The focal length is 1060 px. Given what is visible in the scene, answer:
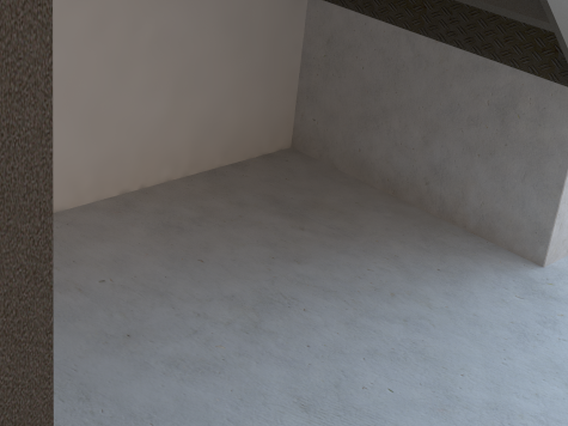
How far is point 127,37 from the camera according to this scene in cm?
329

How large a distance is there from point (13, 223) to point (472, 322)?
5.68ft

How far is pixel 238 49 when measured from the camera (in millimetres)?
3654

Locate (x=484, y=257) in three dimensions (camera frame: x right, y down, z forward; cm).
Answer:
(64, 14, 337)

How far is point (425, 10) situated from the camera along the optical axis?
3439mm

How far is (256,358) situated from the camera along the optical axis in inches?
107

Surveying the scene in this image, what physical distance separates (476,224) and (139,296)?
1.20 m

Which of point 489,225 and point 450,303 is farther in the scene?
point 489,225

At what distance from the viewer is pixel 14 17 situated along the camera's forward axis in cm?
144

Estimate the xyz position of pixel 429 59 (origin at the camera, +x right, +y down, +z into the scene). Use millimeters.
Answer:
(477, -501, 3485)

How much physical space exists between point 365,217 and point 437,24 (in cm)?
67

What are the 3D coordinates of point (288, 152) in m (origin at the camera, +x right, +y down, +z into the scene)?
(0.02, -0.23, 4.00)

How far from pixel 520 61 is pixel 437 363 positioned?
3.33 feet

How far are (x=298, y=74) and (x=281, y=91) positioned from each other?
9cm

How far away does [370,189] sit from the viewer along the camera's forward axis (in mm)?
3762

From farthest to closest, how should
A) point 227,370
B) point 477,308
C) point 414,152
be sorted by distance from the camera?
1. point 414,152
2. point 477,308
3. point 227,370

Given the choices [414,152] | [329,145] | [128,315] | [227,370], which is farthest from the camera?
[329,145]

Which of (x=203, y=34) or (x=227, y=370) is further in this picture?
(x=203, y=34)

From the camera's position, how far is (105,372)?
8.47 feet

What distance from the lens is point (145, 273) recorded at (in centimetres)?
305

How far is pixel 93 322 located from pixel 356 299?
0.76 m

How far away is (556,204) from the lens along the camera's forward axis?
3.26m

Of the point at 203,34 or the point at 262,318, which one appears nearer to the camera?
the point at 262,318
